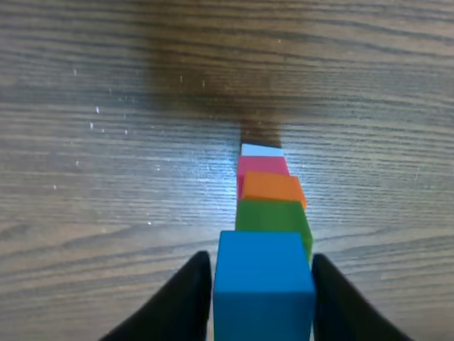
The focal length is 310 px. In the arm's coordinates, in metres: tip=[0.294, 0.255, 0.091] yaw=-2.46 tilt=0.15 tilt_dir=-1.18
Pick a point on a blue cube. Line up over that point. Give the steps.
Blue cube: pixel (262, 296)
Where the gripper would land: (259, 269)
Offset right in the image ≈ 0.000 m
Offset up in the image ≈ 0.009 m (measured parallel to the ground, though from here the point appears below the landing spot)
Image right, in the arm's axes = (cos(yaw), sin(yaw)) = (cos(-2.46), sin(-2.46)) = (-0.777, -0.630)
Image up, in the arm's axes = (-sin(yaw), cos(yaw)) = (0.630, -0.777)
Move = offset right × image right + offset up × image up = 0.000 × (-0.777, -0.630) + 0.009 × (0.630, -0.777) = (0.006, -0.007) m
New position = tip + move = (0.294, 0.255) + (0.006, -0.007) = (0.300, 0.248) m
Length of the move = √(0.006² + (-0.007)²) = 0.009 m
Lined up before moving (within 0.02 m)? 0.009 < 0.02, so yes
